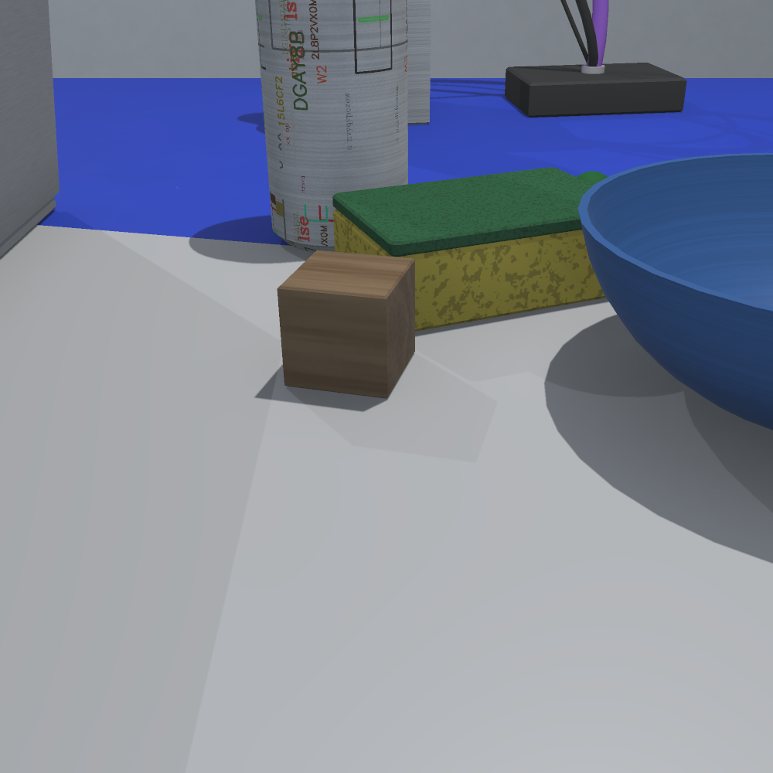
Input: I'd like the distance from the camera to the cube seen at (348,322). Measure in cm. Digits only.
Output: 30.2
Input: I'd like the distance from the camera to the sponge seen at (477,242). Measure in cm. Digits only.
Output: 35.2
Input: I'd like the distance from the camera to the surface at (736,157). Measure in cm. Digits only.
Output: 36.4
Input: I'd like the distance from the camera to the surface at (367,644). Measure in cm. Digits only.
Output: 20.9
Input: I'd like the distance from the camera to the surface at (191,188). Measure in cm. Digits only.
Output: 55.7
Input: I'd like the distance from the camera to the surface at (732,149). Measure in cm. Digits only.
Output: 62.4
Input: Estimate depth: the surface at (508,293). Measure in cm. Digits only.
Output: 36.8
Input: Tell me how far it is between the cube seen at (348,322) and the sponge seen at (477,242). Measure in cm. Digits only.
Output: 7.8
